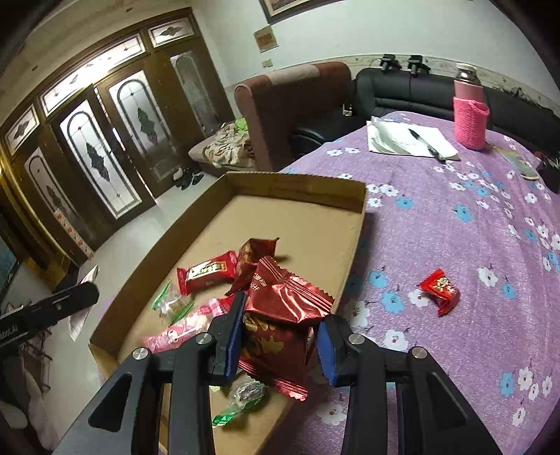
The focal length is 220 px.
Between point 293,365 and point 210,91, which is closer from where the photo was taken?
point 293,365

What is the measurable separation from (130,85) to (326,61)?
91.99 inches

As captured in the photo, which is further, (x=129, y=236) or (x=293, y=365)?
(x=129, y=236)

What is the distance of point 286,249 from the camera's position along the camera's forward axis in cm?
22.3

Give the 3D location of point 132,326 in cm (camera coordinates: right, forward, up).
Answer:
(-16.9, 19.6, -9.9)

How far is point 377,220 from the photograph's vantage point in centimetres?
22.5

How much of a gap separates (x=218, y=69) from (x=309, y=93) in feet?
7.096

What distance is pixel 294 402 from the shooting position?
123mm

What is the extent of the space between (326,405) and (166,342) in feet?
0.455

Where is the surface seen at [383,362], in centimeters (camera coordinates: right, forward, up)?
(3.8, 6.1, -4.3)

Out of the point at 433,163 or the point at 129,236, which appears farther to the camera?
the point at 129,236

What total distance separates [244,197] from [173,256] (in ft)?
0.437

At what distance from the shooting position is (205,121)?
262.8cm

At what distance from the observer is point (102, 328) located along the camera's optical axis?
164 mm

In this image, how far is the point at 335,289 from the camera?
0.180 meters

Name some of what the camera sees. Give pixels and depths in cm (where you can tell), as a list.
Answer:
- pink-sleeved bottle (471, 116)
- pen (434, 153): 28.1 cm

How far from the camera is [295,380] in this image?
3.60 inches

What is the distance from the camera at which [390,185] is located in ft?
0.843
